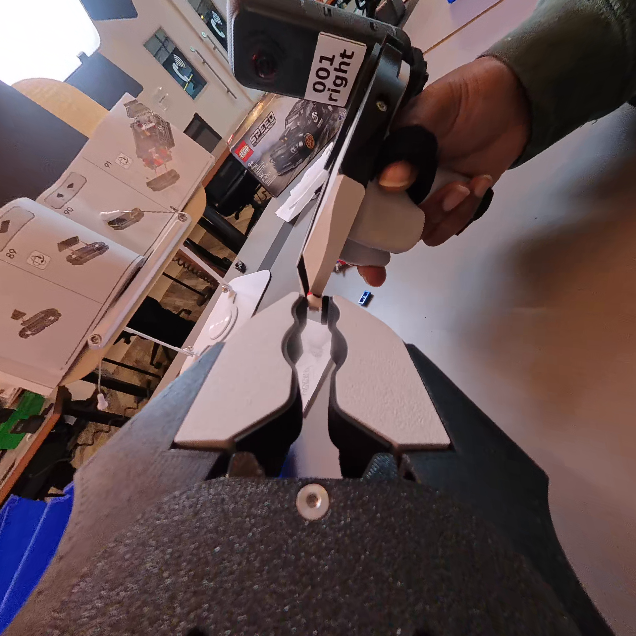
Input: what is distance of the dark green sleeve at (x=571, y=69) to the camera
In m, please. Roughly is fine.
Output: 0.15 m
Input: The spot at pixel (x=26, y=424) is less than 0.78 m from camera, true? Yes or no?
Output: no
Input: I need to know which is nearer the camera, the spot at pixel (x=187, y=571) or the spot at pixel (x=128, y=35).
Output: the spot at pixel (x=187, y=571)
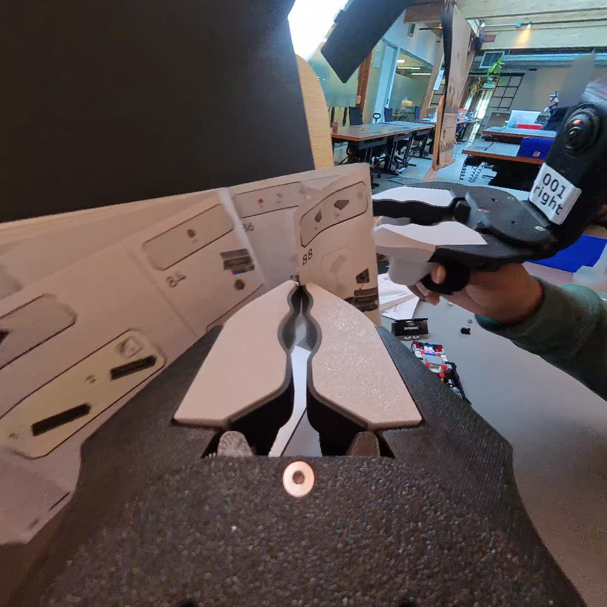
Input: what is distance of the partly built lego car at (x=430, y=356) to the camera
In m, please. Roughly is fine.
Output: 0.41 m
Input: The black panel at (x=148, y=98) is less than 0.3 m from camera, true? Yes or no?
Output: yes
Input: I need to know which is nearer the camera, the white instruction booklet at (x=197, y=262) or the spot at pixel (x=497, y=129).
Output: the white instruction booklet at (x=197, y=262)
